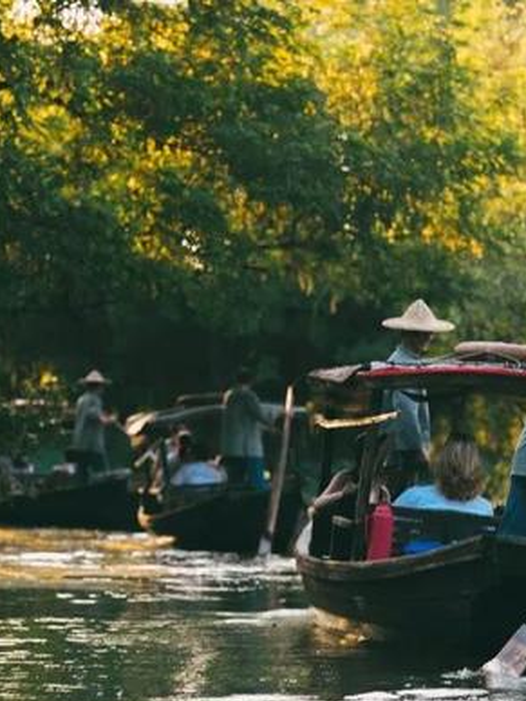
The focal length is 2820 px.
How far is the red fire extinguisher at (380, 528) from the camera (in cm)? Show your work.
Opposite edges: (382, 502), (379, 560)
Actual size ≈ 31.6 cm
Size in pixels = √((382 − 379)² + (560 − 502)²) = 58 px
Distance from the camera = focal length × actual size / size in pixels = 2820 × 31.6 / 58 = 1536.4 cm
